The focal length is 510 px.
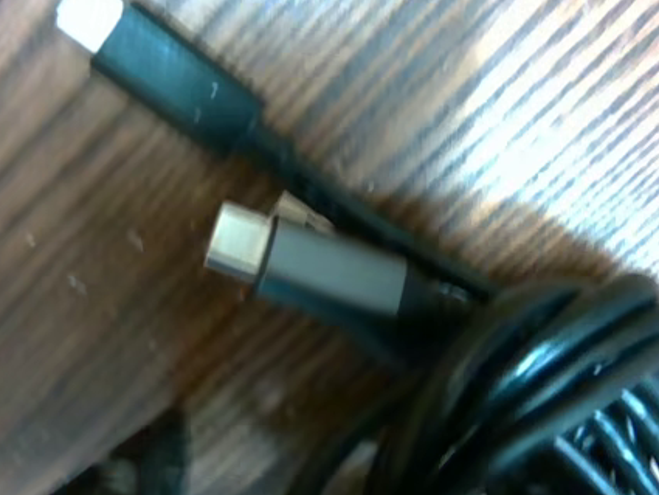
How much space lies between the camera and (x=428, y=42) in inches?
3.07

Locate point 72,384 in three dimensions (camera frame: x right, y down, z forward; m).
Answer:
(-0.047, 0.025, 0.091)

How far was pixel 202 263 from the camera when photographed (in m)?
0.086

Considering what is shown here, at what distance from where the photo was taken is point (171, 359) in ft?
0.300

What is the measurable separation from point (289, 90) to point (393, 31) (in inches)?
0.71

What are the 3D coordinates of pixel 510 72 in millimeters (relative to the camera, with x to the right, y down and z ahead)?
(29, -28, 80)

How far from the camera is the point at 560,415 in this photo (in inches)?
3.01

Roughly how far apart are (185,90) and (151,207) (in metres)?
0.020

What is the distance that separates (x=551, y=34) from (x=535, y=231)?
3.3 centimetres

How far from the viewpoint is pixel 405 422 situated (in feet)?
0.269

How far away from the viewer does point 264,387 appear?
9.5 centimetres

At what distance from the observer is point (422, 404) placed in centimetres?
8.0

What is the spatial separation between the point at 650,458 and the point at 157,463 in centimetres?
8.7

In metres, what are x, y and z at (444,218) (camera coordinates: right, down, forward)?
(0.020, -0.005, 0.087)

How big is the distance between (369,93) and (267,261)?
3.1 centimetres

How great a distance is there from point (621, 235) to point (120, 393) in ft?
0.318

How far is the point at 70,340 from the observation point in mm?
88

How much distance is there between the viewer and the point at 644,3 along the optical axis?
7.9 cm
